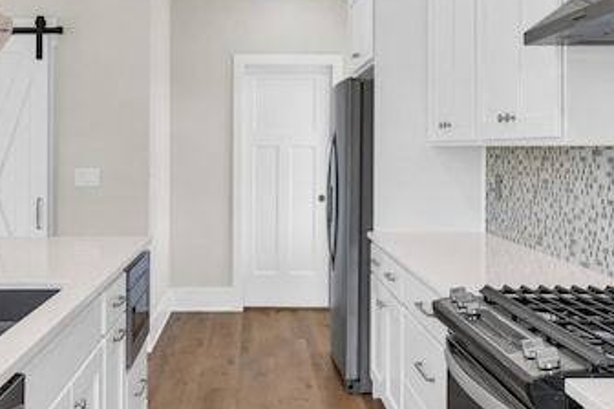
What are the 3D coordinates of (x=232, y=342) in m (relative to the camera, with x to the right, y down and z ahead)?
(-0.51, 0.92, 5.11)

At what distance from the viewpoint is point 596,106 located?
2308 millimetres

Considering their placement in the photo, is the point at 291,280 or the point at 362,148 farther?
the point at 291,280

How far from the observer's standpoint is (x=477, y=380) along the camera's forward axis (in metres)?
1.92

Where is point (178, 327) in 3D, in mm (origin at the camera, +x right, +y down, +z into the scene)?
(-938, 889, 5446)

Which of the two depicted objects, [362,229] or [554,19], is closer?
[554,19]

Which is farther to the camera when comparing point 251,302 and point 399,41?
point 251,302

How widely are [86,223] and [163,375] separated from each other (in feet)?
3.58

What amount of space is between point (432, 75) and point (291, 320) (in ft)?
8.61

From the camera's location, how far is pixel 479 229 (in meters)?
4.01

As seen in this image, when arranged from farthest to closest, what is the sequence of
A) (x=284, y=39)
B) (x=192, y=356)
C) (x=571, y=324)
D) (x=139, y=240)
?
1. (x=284, y=39)
2. (x=192, y=356)
3. (x=139, y=240)
4. (x=571, y=324)

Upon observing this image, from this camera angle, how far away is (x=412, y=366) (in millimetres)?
3057

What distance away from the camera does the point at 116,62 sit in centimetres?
462

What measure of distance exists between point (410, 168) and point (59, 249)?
1.87 m

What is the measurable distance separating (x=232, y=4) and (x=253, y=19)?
0.20 meters

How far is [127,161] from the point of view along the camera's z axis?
15.4ft

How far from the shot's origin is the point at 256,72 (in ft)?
19.5

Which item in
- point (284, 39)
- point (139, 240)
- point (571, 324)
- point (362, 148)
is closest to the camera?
point (571, 324)

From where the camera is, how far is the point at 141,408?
11.3 feet

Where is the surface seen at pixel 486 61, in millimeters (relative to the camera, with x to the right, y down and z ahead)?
(677, -547, 2888)

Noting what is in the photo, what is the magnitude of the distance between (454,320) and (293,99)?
4.13 meters

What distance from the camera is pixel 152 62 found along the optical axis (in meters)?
4.75

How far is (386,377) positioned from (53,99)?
2634 mm
